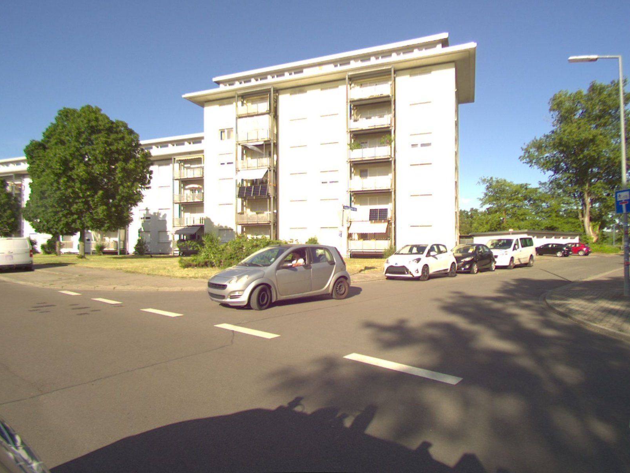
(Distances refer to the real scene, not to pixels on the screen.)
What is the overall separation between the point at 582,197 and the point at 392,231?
41.0 meters

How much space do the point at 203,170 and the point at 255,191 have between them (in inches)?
353

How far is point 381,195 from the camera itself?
37551 millimetres

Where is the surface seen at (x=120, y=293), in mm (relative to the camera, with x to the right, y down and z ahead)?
(-5535, 1577, 11176)

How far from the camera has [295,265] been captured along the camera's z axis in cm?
935

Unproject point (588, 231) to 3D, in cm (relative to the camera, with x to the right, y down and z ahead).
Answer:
(3941, -64, 5671)

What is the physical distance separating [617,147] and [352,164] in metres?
38.0

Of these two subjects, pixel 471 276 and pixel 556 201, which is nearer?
pixel 471 276

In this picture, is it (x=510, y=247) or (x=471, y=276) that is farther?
(x=510, y=247)

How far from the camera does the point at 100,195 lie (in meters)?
28.2

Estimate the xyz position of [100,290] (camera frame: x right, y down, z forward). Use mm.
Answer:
(-6496, 1595, 11929)

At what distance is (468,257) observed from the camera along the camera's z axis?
1896cm

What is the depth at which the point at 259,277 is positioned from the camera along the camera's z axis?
8.62 m

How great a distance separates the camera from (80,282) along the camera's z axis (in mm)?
13921

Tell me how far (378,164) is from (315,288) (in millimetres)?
29658

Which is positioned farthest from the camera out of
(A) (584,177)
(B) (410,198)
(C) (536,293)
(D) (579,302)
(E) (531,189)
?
(E) (531,189)

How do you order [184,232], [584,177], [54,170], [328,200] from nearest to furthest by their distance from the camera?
[54,170], [328,200], [184,232], [584,177]

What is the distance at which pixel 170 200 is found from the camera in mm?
49010

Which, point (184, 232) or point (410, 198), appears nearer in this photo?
point (410, 198)

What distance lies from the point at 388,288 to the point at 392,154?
2527 cm

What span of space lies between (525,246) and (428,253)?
460 inches

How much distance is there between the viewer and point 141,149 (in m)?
31.3

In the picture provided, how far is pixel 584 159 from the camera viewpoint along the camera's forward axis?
5243 centimetres
